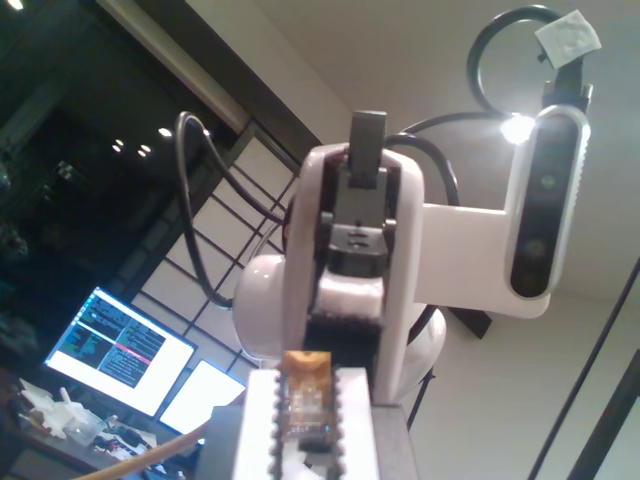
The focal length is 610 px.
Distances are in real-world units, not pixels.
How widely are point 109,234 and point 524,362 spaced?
7.799 feet

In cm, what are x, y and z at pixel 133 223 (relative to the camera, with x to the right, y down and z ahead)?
(-84.8, -9.6, 276.9)

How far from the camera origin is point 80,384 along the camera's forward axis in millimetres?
2255

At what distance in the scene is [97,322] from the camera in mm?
2295

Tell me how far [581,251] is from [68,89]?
101.00 inches

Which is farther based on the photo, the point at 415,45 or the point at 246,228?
the point at 246,228

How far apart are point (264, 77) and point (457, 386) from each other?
2128 millimetres

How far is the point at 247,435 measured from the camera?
0.109 meters

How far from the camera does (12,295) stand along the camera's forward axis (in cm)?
252.9

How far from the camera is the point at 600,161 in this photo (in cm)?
250.2

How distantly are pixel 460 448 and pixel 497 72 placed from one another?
215.4cm

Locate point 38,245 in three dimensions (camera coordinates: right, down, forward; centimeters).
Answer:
(-119.6, 0.3, 260.3)

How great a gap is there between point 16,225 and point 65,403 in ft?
3.210

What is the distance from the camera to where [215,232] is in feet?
9.654

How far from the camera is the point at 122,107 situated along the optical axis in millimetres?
2742

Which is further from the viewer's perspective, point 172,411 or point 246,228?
point 246,228

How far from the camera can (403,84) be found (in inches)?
104.60

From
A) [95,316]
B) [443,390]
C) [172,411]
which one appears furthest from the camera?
[443,390]

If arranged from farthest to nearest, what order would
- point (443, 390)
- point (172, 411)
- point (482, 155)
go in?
point (443, 390) > point (482, 155) > point (172, 411)

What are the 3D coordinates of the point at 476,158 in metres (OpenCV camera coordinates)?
(0.720, -0.399, 2.835)

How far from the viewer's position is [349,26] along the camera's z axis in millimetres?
2535

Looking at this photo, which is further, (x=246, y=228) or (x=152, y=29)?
(x=246, y=228)

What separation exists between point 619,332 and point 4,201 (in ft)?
10.318
